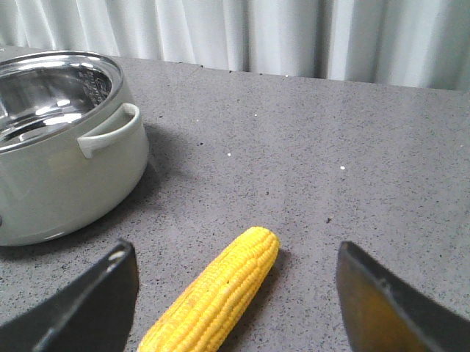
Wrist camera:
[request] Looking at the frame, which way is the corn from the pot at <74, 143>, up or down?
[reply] down
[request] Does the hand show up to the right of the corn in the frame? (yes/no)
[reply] yes
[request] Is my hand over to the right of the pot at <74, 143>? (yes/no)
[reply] yes
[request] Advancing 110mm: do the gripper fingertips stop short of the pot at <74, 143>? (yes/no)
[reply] yes
